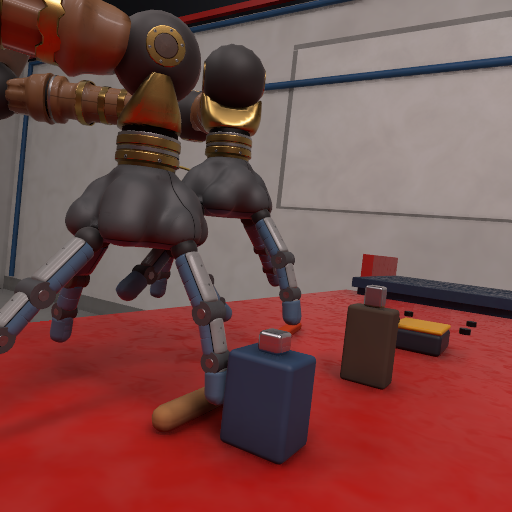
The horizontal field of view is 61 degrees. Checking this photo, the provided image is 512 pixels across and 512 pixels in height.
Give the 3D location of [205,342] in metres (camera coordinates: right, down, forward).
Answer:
(-0.042, 0.072, 0.360)

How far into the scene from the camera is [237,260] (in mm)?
3960

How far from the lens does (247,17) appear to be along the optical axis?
3.92 metres

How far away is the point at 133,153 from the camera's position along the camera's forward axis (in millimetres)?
382

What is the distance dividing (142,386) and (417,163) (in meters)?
3.10

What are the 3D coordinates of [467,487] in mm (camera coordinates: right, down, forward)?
(161, 176, 327)

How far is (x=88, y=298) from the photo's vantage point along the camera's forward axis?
5012mm

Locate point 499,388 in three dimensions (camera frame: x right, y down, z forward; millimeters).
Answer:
(344, 187, 609)

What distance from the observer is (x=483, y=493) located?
0.32 m

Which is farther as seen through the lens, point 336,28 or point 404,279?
point 336,28

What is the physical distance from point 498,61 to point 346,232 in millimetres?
1530

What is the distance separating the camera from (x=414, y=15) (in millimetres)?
3206

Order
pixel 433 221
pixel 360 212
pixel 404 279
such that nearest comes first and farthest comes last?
1. pixel 404 279
2. pixel 433 221
3. pixel 360 212

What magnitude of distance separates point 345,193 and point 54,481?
3.33 metres

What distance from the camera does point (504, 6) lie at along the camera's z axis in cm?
290.2

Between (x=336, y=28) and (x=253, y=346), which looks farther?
(x=336, y=28)

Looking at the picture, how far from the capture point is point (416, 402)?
51.0 cm

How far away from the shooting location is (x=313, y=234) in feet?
11.73

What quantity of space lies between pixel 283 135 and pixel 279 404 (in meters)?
3.62

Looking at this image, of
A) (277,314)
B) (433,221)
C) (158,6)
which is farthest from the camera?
(158,6)

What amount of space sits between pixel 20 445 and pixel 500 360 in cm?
79.1

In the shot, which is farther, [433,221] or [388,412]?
[433,221]

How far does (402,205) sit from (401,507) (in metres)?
3.12
